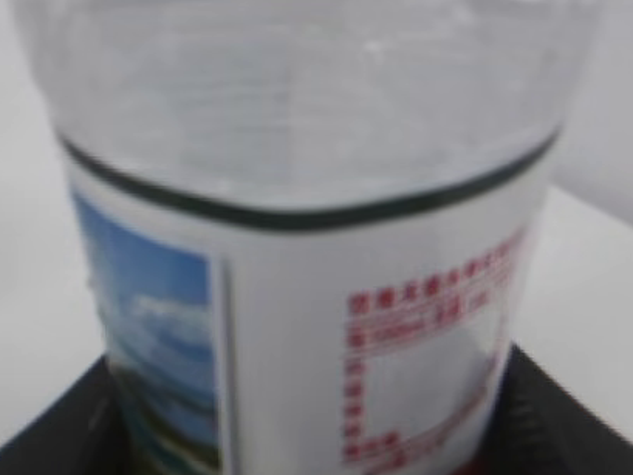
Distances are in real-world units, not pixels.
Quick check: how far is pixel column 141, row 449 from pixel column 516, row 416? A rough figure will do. 4 cm.
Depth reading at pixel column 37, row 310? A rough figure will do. 24 cm.
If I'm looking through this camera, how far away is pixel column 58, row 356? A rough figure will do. 22 cm.
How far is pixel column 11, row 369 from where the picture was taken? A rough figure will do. 22 cm.
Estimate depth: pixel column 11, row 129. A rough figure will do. 33 cm.
